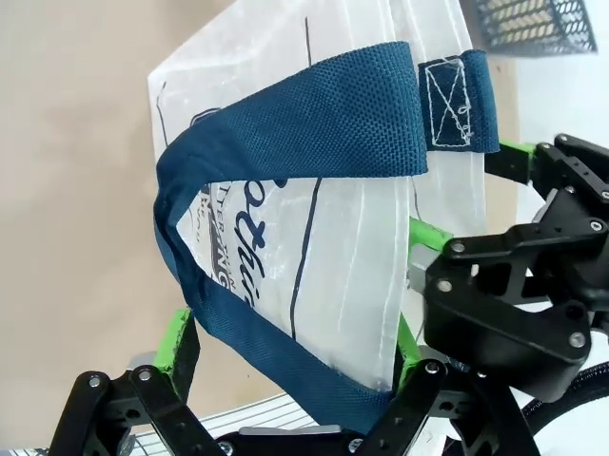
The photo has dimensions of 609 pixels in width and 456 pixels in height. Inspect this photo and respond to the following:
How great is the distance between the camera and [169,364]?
10.3 cm

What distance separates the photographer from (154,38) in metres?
0.281

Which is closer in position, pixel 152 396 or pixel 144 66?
pixel 152 396

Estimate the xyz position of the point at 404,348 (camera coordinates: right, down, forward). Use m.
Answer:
(0.034, 0.040, 0.110)

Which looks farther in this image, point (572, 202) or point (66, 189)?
point (66, 189)

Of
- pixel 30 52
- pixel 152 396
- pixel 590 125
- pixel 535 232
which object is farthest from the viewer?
pixel 590 125

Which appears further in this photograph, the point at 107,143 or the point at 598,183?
the point at 107,143

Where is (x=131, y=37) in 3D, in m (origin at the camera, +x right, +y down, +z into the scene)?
(-0.169, -0.192, 0.270)

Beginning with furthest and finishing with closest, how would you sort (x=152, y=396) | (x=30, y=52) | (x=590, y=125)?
(x=590, y=125) > (x=30, y=52) > (x=152, y=396)

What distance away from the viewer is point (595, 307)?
0.083 m

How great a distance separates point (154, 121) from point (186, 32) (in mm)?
100

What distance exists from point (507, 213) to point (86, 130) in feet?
2.302

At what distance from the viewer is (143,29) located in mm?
273

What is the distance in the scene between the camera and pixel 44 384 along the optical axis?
29.9 centimetres

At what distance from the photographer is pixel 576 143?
13.9 centimetres

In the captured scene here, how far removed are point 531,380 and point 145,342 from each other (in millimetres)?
376

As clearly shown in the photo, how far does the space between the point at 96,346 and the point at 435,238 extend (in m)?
0.371

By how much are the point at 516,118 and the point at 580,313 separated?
635mm

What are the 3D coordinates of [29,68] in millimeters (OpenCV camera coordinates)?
(-267, -160, 229)

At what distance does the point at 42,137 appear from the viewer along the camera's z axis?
0.255 meters

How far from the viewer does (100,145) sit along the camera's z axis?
0.938 feet

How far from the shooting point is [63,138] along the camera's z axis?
266mm
